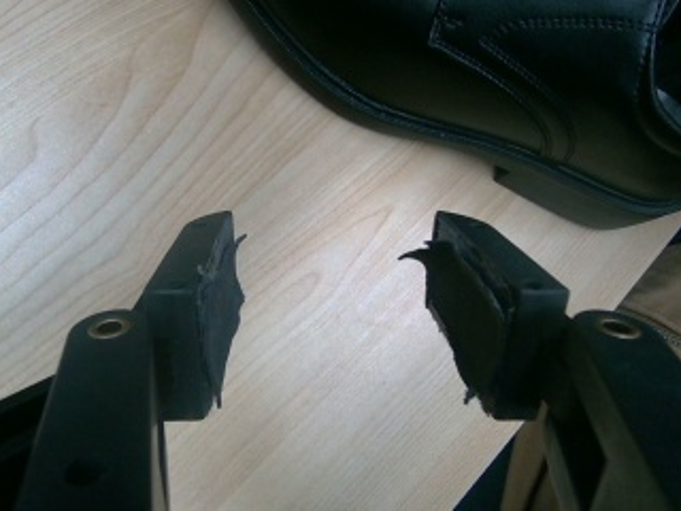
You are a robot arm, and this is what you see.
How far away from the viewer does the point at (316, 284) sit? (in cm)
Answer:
21.7
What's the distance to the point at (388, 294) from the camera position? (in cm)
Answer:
22.8
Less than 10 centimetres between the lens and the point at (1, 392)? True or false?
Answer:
False.
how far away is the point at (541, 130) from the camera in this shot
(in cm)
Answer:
19.8
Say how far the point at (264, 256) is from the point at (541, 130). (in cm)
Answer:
12.9
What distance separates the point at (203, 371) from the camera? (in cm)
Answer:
8.2
